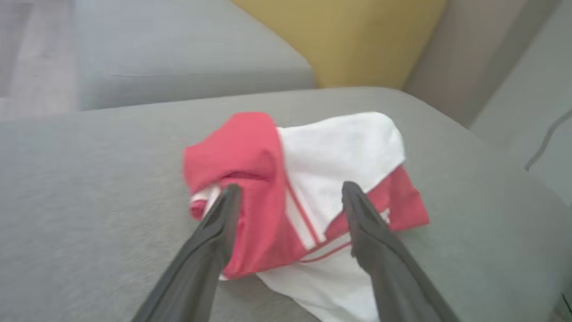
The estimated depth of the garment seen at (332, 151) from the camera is 18.7 cm.
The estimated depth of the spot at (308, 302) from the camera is 20.0 cm.
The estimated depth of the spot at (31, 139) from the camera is 27.5 cm.
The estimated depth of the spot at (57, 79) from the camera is 103.2 cm.
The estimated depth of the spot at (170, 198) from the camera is 24.3 cm.
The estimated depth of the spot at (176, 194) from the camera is 24.7 cm.
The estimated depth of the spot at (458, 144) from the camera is 48.3 cm.
